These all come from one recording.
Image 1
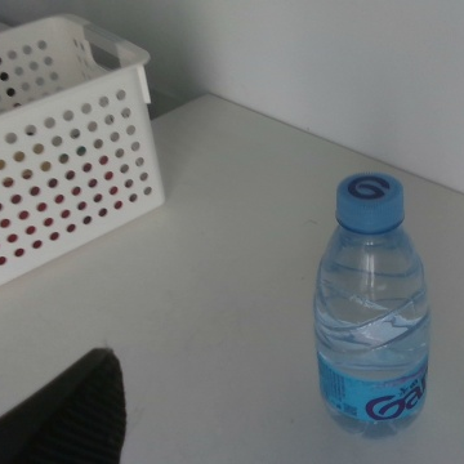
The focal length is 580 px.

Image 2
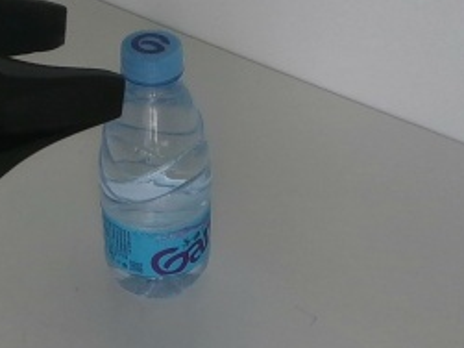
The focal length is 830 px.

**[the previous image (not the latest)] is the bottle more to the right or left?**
right

